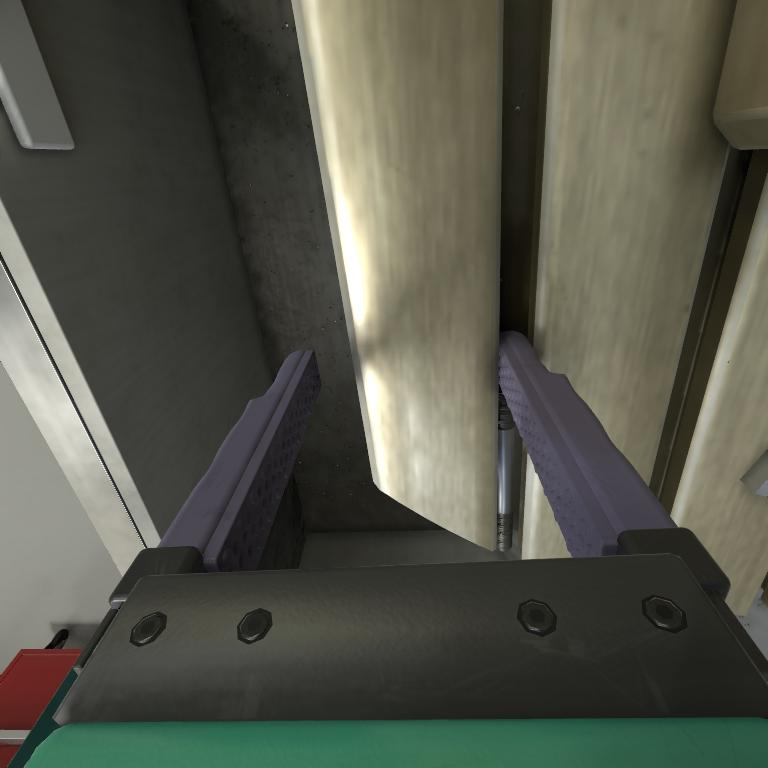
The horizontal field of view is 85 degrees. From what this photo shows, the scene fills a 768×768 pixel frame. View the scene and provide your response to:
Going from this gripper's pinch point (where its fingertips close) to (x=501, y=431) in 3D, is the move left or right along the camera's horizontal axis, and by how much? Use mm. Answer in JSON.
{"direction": "right", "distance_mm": 42}

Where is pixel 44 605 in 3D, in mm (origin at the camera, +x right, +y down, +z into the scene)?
(-1379, 900, 1684)

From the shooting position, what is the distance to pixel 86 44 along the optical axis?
37.6 centimetres

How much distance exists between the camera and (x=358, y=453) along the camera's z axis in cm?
91.1

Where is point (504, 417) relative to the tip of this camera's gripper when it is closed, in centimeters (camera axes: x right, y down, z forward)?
(4.2, 2.4, 0.5)

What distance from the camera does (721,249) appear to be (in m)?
0.146

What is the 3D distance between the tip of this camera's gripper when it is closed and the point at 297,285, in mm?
615

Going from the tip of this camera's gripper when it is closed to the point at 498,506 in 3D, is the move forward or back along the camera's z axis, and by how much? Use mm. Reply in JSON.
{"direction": "forward", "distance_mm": 29}

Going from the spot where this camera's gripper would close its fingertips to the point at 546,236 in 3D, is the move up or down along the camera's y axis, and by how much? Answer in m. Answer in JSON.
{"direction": "up", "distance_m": 0.036}

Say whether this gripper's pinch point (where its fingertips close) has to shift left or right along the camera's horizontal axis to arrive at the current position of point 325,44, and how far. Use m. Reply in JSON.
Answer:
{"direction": "left", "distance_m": 0.023}

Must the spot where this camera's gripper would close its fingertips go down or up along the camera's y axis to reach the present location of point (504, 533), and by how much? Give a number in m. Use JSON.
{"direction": "down", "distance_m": 0.083}

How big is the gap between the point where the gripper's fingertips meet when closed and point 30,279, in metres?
0.323

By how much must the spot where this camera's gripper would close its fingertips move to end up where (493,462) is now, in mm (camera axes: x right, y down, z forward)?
(36, 42, 2)

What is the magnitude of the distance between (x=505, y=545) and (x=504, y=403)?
0.084 meters

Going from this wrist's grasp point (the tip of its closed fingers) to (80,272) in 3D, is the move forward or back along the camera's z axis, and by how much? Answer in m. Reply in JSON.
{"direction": "forward", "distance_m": 0.190}

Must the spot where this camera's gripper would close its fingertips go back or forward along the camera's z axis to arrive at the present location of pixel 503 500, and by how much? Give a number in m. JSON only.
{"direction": "forward", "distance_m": 0.026}

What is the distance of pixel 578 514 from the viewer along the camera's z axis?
0.274ft

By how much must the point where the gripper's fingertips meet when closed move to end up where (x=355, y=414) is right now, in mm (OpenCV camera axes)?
(-68, 73, 695)
